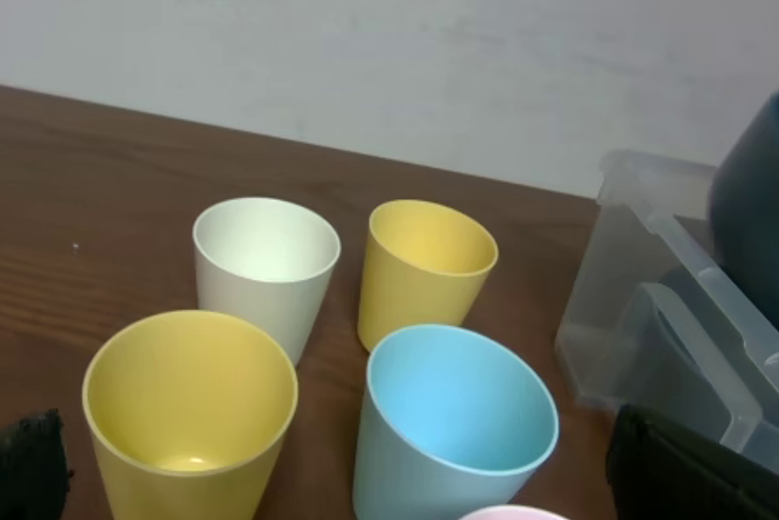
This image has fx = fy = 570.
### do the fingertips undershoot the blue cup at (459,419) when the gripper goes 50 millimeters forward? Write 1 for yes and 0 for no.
1

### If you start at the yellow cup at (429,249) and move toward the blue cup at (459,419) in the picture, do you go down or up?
down

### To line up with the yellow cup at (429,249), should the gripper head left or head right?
right

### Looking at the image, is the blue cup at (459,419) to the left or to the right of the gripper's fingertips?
right

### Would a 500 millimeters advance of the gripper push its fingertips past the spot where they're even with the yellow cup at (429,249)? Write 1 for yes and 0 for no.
1

